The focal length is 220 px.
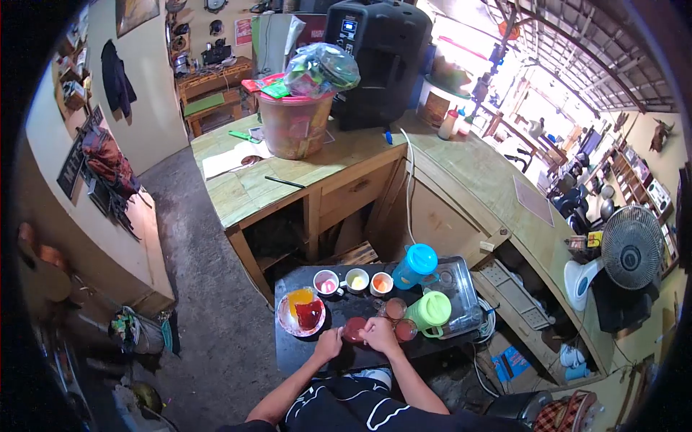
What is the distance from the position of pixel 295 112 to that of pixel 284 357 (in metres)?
0.765

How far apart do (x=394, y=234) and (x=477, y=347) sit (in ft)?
3.374

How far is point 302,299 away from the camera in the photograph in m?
0.682

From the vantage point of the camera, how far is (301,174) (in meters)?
0.664

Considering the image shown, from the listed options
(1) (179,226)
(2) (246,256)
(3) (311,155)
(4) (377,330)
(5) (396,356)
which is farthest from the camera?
(1) (179,226)

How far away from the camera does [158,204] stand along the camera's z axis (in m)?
1.474

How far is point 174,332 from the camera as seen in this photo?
0.943 metres

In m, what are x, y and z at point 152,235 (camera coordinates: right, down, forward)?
(-1.563, 0.137, 1.171)

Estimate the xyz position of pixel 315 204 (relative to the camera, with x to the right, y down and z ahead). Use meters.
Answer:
(-0.135, -0.044, 0.759)

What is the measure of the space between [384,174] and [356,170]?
0.783 ft

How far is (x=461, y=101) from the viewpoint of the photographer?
2.758ft

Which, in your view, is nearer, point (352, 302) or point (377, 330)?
point (377, 330)

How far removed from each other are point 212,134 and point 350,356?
1004mm

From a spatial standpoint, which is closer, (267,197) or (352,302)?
(267,197)

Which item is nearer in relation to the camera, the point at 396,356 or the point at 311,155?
the point at 396,356

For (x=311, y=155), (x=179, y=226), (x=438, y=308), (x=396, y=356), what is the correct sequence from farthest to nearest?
(x=179, y=226) > (x=311, y=155) > (x=438, y=308) > (x=396, y=356)

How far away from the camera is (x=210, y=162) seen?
0.629 meters

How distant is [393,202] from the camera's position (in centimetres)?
108.4

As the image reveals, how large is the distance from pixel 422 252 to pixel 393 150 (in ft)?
1.394

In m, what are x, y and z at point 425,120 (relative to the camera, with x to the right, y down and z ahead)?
(0.344, -0.478, 0.980)

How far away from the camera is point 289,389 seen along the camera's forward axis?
377 mm

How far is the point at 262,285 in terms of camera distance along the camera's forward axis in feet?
2.977

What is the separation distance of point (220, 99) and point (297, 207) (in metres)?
2.237
